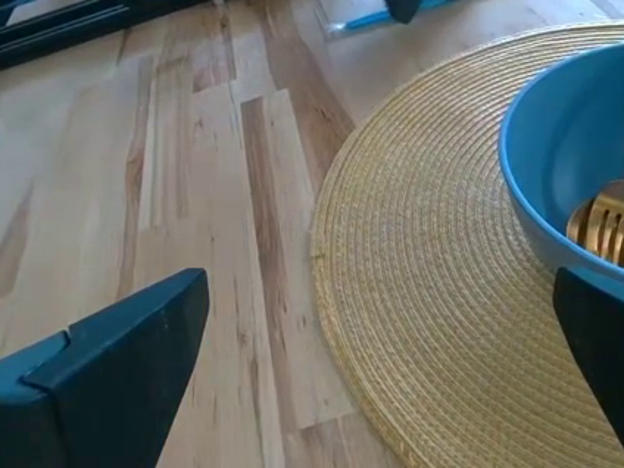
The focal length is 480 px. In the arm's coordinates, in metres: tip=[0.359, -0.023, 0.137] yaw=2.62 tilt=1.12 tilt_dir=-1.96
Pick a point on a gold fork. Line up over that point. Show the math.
Gold fork: pixel (623, 225)
Going straight down, the gripper lands at: (447, 455)
Gap right in the image ≈ 0.102 m
Gap up in the image ≈ 0.092 m
Image right, in the arm's axes = (cos(yaw), sin(yaw)) = (cos(2.62), sin(2.62)) = (-0.867, 0.498)
Image up, in the arm's axes = (-sin(yaw), cos(yaw)) = (-0.498, -0.867)
Move = gap right × image right + gap up × image up = 0.102 × (-0.867, 0.498) + 0.092 × (-0.498, -0.867) = (-0.134, -0.029) m
New position = tip + move = (0.359, -0.023) + (-0.134, -0.029) = (0.225, -0.052) m
Length of the move = √((-0.134)² + (-0.029)²) = 0.137 m
Lined up before the move (within 0.02 m)? 0.137 ≥ 0.02, so no
